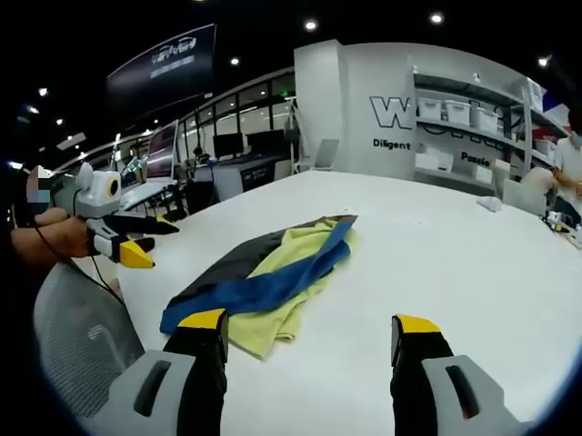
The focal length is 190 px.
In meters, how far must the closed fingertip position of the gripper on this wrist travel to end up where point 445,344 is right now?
0.089

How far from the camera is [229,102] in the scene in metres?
3.829

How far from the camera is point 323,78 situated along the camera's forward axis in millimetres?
2062

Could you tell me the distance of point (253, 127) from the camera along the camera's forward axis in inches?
149.15

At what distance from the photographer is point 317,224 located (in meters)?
0.453

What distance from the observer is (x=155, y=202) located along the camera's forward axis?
325.4 cm

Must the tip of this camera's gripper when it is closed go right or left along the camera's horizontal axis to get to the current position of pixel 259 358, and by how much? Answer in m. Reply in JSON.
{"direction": "left", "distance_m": 0.061}

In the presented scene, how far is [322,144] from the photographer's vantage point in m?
2.351

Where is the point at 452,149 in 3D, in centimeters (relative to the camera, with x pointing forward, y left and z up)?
(179.1, -197.4, 102.3)

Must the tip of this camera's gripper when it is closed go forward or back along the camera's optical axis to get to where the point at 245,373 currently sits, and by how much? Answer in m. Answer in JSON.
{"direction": "forward", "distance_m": 0.035}

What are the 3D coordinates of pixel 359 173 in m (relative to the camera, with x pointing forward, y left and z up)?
(2.662, -0.851, 0.798)

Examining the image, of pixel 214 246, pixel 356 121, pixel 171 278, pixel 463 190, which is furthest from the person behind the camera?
pixel 356 121

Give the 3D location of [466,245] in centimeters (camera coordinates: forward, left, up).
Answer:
(34.4, -40.9, -4.6)

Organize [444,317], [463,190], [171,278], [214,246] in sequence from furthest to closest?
[463,190]
[214,246]
[171,278]
[444,317]

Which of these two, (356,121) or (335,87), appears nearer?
(335,87)

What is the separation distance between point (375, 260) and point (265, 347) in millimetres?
250

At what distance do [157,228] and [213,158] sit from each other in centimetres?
280.7

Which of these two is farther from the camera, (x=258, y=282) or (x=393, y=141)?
(x=393, y=141)

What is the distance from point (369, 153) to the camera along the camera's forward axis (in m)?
2.472

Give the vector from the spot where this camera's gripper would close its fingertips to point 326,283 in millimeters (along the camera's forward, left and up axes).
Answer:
(171, -29, -36)

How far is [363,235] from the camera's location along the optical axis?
0.431 metres

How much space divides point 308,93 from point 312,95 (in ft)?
0.249

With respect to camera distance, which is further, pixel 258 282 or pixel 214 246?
pixel 214 246

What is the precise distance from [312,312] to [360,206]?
0.435 metres

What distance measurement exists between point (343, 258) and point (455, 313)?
230 mm

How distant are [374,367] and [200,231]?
52.6 cm

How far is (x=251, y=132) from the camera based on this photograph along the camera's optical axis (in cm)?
386.2
